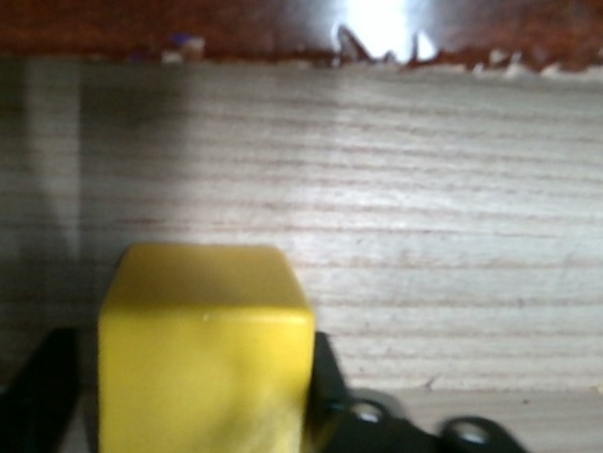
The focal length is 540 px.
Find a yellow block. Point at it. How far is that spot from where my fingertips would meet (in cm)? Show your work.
Where the fingertips would meet: pixel (194, 357), depth ≈ 16.4 cm
Yellow block: pixel (205, 326), depth ≈ 12.2 cm
Ahead = object depth - fingertip depth = 12.2 - 16.4 = -4.2 cm
Right of the fingertips ≈ 0.5 cm
Down from the fingertips ≈ -2.2 cm
Straight-line distance = √(ahead² + right² + down²) = √((-4.2)² + 0.5² + (-2.2)²) = 4.8 cm
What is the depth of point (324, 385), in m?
0.123
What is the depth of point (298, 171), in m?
0.169
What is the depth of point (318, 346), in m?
0.141
